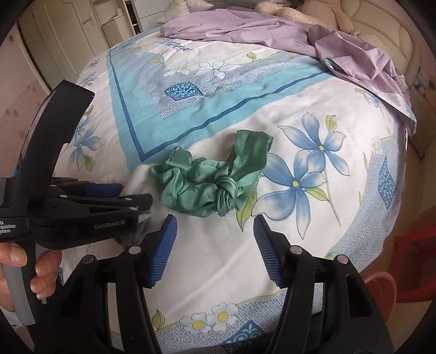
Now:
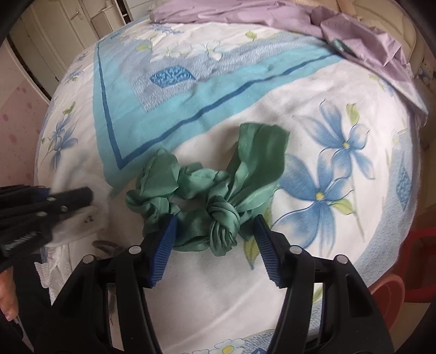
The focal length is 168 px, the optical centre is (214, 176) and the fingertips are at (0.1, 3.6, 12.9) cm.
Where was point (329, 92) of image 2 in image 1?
[312, 106]
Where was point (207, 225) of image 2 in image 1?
[215, 194]
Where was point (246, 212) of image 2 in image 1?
[240, 188]
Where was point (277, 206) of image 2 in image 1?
[261, 187]
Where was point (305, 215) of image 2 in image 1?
[282, 195]
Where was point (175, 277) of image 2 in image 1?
[183, 238]
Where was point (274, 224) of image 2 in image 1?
[258, 199]
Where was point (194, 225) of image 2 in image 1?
[206, 194]
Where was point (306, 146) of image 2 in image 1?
[286, 147]
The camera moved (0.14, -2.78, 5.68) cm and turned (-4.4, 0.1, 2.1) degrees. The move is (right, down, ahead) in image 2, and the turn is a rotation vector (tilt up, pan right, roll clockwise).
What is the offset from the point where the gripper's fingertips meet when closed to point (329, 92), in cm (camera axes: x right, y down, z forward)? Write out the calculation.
In image 1: (312, 106)
Lens distortion: too large to triangulate
Depth ≈ 19.3 cm
Right of the camera ≈ 18.0 cm
Down from the camera ≈ -13.2 cm
Offset = (right, down, depth) - fingertips = (18.0, -13.2, 19.3) - (0.1, 3.6, 12.9) = (17.9, -16.8, 6.4) cm
Would the fingertips close on that exact spot? no
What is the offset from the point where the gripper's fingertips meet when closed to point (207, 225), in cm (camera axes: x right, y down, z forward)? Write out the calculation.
In image 1: (215, 194)
Lens distortion: small
With the camera's turn undone = (215, 194) rotated by (4.4, -0.1, -2.1) degrees = (215, 181)
Parallax in y = 181 - 225 = -44 px
Pixels from centre = 181 - 176 = 5 px
Depth = (focal length · move down - pixels from centre · move ahead) / parallax = (168 · (-2.78) - 5 · 5.68) / (-44) = (-467.04 - 28.4) / (-44) = -495.44 / (-44) = 11.3 cm
Right of the camera = (x - centre x) · depth / focal length = (207 - 214) · 11.3 / 168 = -0.5 cm
Down from the camera = (y - centre y) · depth / focal length = (225 - 176) · 11.3 / 168 = 3.3 cm
Offset = (right, down, depth) - fingertips = (-0.5, 3.3, 11.3) - (0.1, 3.6, 12.9) = (-0.6, -0.3, -1.6) cm
Would the fingertips close on that exact spot? yes
